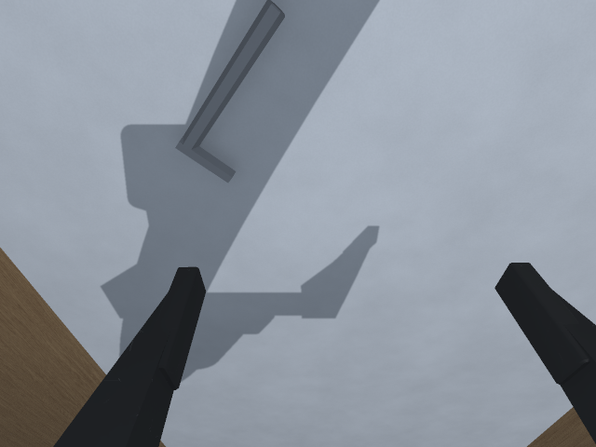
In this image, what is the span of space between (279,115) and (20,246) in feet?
0.67

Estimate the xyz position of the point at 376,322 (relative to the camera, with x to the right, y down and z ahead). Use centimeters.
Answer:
(6.6, 8.3, 25.4)

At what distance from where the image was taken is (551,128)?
154 mm

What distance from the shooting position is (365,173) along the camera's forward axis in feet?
0.56

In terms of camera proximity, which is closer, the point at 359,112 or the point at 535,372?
the point at 359,112

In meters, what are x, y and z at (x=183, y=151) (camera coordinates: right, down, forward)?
(-0.059, -0.037, 0.157)

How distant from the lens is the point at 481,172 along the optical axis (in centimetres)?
17.0

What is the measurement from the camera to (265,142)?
161 millimetres

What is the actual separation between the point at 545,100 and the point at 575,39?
0.03m

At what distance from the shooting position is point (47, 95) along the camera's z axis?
149 millimetres

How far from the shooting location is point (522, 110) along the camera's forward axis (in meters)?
0.15

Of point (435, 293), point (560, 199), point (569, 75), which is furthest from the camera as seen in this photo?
point (435, 293)

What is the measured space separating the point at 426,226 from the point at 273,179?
0.10 m

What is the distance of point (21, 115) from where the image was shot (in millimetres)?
155

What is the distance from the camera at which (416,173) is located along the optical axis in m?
0.17

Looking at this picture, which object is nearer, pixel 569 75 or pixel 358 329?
pixel 569 75

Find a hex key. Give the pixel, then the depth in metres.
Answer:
[228, 88], 0.138 metres

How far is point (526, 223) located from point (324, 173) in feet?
0.44
